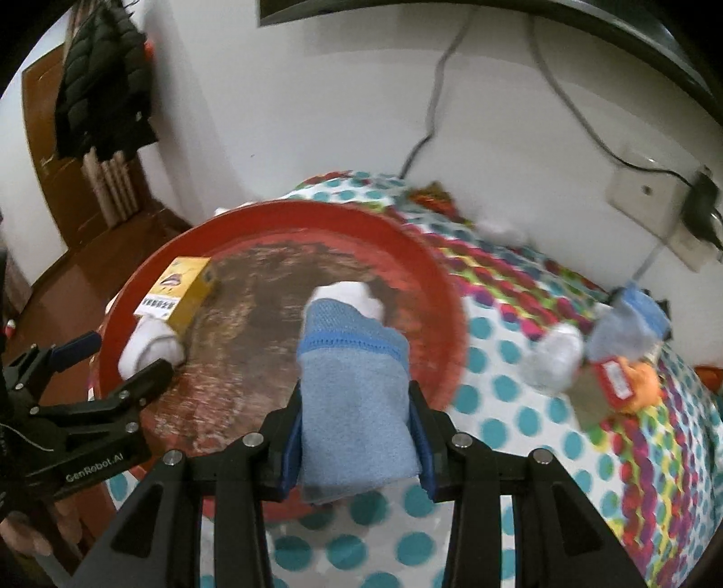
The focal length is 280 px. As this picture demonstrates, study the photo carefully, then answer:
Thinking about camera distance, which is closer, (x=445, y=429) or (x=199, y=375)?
(x=445, y=429)

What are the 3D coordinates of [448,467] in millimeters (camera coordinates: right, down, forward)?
(26, 44, 67)

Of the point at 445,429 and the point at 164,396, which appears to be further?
the point at 164,396

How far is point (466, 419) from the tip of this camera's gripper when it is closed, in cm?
9.9

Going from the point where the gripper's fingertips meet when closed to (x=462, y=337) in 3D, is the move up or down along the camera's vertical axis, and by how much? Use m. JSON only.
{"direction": "up", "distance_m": 0.019}

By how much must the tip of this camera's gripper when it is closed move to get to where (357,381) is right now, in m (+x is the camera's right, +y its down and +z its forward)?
(-0.001, -0.013, -0.038)

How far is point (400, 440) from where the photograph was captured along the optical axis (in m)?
0.080

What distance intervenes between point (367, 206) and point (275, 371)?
0.234 m

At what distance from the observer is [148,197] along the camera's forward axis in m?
1.087

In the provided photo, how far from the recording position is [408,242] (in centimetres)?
26.5

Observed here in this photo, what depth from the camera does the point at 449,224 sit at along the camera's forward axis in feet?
1.144

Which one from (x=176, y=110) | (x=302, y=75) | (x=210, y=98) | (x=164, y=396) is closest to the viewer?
(x=164, y=396)

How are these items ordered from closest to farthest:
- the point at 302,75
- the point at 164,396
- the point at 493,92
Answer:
the point at 164,396 < the point at 493,92 < the point at 302,75

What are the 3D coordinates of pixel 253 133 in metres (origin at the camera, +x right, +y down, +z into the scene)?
(-0.256, -0.444, 0.550)

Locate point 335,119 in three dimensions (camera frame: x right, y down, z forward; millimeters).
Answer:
(-37, -336, 398)

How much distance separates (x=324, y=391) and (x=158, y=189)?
232.2 centimetres

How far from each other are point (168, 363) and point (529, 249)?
409 mm

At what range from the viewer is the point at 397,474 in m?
0.073

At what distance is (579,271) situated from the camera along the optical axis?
284 mm

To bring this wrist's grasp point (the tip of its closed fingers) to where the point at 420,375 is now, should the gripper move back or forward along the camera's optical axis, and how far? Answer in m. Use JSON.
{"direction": "forward", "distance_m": 0.072}

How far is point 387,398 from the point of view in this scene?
0.294 ft

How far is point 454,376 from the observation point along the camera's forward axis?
0.160 metres

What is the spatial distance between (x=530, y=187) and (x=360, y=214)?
0.733ft

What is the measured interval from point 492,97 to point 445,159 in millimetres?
119

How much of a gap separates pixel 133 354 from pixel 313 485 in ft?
0.571

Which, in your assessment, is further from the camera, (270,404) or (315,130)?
(315,130)

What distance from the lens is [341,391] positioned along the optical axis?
0.292ft
